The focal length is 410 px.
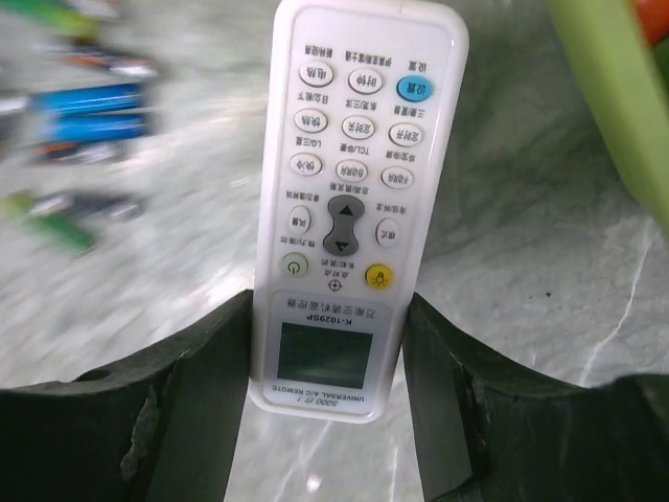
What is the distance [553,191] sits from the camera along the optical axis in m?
0.173

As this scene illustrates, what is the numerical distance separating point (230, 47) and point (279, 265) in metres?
0.102

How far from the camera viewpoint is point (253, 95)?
0.567 feet

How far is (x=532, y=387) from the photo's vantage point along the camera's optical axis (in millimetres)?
65

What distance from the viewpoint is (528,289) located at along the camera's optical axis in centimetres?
18.9

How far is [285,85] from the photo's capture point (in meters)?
0.106

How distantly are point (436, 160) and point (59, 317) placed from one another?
0.219m

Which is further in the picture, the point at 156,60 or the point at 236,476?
the point at 236,476

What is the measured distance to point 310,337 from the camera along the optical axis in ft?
0.425

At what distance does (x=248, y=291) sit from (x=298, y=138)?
6.2 cm

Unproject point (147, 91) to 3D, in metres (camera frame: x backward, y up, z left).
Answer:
(-0.175, 0.068, 0.083)

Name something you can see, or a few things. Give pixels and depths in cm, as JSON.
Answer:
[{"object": "batteries", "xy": [89, 120], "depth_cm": 17.4}, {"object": "remote control", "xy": [355, 179], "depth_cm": 11.5}]

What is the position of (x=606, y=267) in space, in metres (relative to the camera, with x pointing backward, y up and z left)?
(-0.182, -0.008, -0.118)

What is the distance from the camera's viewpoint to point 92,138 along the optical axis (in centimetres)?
17.8

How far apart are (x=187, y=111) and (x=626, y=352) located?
0.760 ft

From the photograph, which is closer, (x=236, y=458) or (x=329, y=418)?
(x=329, y=418)

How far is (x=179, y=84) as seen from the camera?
17.4 cm
